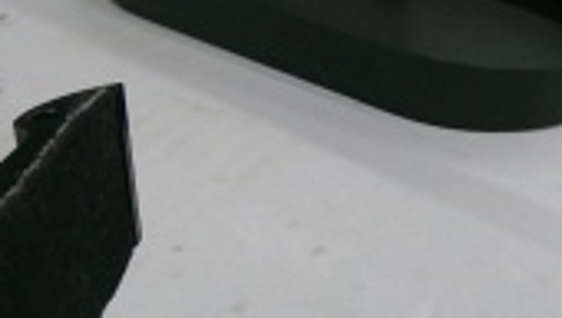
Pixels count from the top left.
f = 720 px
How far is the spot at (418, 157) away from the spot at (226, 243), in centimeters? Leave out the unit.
8.3
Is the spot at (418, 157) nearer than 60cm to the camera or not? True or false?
True
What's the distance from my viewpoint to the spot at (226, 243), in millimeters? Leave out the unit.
236
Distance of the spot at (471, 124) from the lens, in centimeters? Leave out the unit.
28.4
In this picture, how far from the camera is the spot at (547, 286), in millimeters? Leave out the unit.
217
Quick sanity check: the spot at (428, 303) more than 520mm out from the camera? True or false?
False
